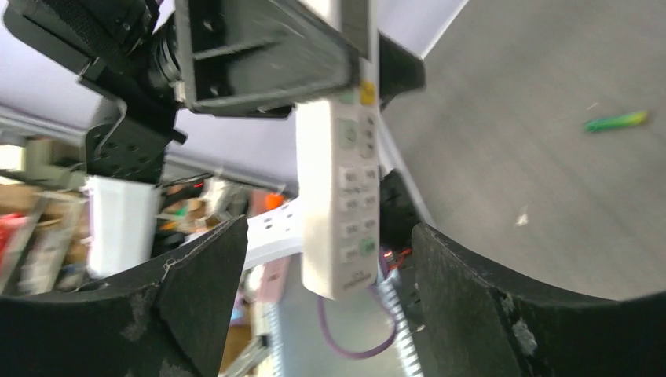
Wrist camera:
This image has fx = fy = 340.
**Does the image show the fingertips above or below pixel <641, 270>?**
above

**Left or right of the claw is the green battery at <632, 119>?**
right

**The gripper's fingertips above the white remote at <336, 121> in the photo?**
no

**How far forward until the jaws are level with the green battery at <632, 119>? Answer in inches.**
~5.9 in

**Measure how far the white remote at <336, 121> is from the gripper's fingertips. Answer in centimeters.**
~4.6 cm

